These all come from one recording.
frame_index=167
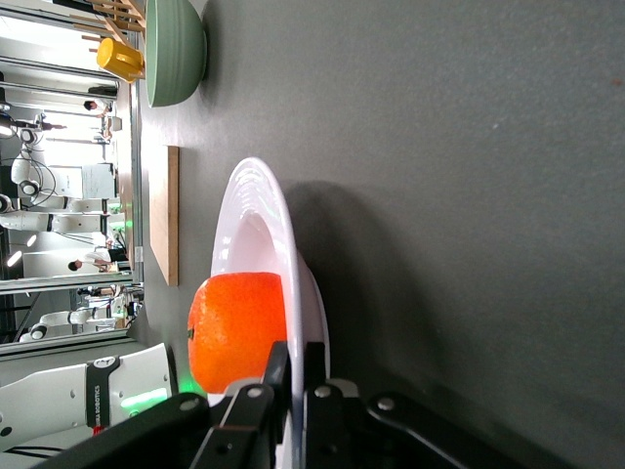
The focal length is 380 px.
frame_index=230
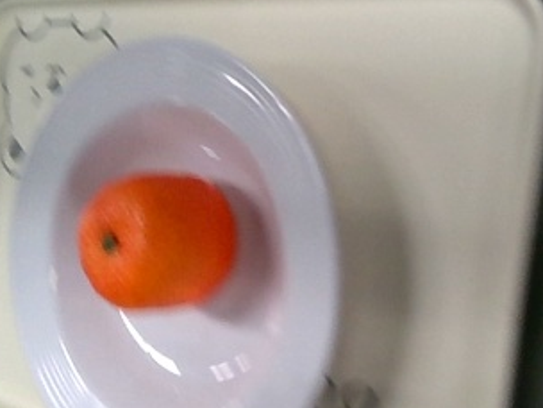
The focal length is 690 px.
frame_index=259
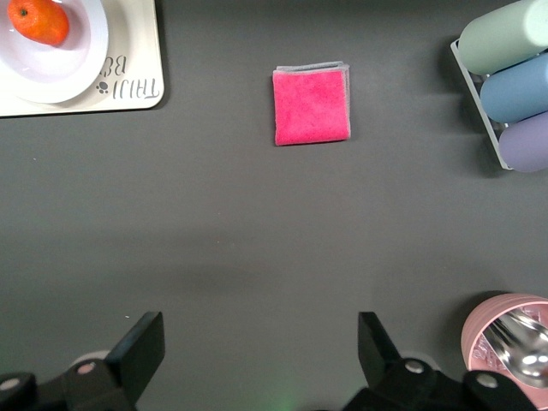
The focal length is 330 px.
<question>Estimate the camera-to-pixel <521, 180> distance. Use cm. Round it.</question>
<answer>55 centimeters</answer>
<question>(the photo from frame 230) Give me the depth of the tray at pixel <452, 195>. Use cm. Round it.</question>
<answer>28 centimeters</answer>
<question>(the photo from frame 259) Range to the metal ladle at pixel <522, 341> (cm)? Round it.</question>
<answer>56 centimeters</answer>
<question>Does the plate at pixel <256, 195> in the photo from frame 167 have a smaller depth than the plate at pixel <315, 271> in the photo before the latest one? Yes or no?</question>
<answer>yes</answer>
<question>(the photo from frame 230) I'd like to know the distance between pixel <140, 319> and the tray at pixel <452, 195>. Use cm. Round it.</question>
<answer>20 centimeters</answer>
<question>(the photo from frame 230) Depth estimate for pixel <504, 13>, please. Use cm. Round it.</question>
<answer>27 centimeters</answer>
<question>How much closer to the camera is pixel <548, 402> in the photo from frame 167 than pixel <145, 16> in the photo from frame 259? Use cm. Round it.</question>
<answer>42 centimeters</answer>
